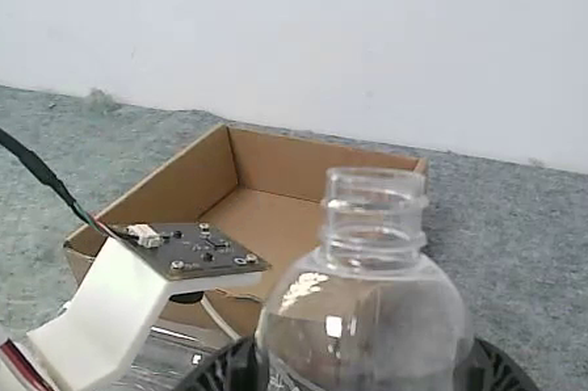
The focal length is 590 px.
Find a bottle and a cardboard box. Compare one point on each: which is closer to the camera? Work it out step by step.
Bottle: at (364, 339), depth ≈ 11.3 cm
Cardboard box: at (252, 184), depth ≈ 43.3 cm
Comparison: 11.3 < 43.3
Closer to the camera: bottle
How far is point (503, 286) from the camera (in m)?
0.358
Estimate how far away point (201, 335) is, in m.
0.320
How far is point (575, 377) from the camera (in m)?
0.303
